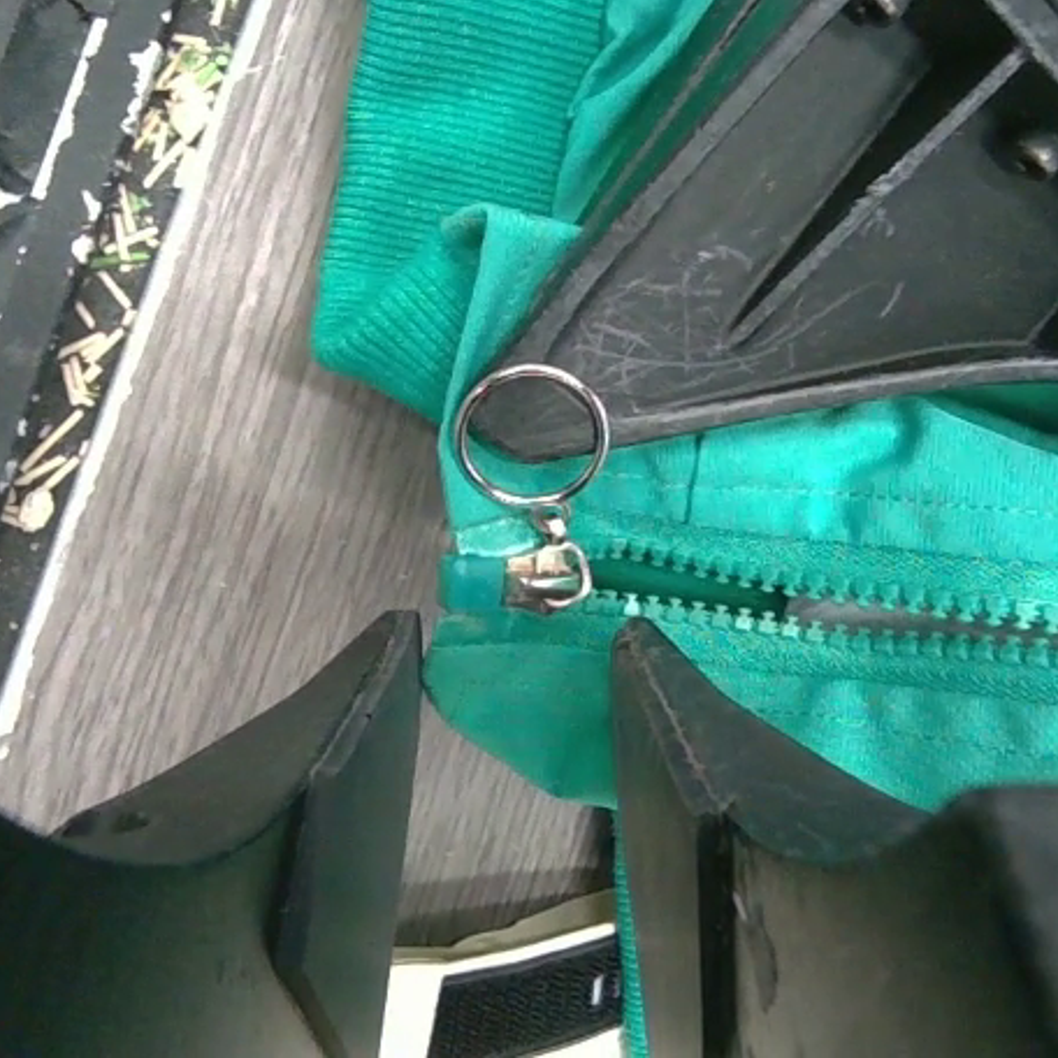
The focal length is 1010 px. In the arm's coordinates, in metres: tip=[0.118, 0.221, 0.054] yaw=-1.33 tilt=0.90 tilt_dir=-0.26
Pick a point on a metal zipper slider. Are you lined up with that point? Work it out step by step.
Metal zipper slider: at (546, 576)
Where the gripper would land if lowered vertically: (510, 634)
Gap right in the picture: about 0.001 m
Gap up in the picture: about 0.009 m
Picture right, in the arm's axes = (cos(yaw), sin(yaw)) = (cos(-1.33), sin(-1.33)) = (0.238, -0.971)
Picture up, in the arm's axes = (-sin(yaw), cos(yaw)) = (0.971, 0.238)
Move = gap right * picture right + gap up * picture up = 0.001 * (0.238, -0.971) + 0.009 * (0.971, 0.238) = (0.009, 0.001) m
Goal = tip + move = (0.118, 0.221) + (0.009, 0.001) = (0.127, 0.222) m
Length of the move = sqrt(0.009^2 + 0.001^2) = 0.009 m
Lined up (within 0.02 m)? 0.009 < 0.02, so yes
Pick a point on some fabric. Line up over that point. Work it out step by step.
Fabric: at (1024, 513)
Where the gripper would land if lowered vertically: (510, 634)
Gap right in the picture: about 0.055 m
Gap up in the picture: about 0.018 m
Picture right, in the arm's axes = (cos(yaw), sin(yaw)) = (cos(-1.33), sin(-1.33)) = (0.238, -0.971)
Picture up, in the arm's axes = (-sin(yaw), cos(yaw)) = (0.971, 0.238)
Move = gap right * picture right + gap up * picture up = 0.055 * (0.238, -0.971) + 0.018 * (0.971, 0.238) = (0.031, -0.049) m
Goal = tip + move = (0.118, 0.221) + (0.031, -0.049) = (0.149, 0.172) m
Length of the move = sqrt(0.031^2 + (-0.049)^2) = 0.058 m
Already lined up (within 0.02 m)? 0.058 >= 0.02, so no
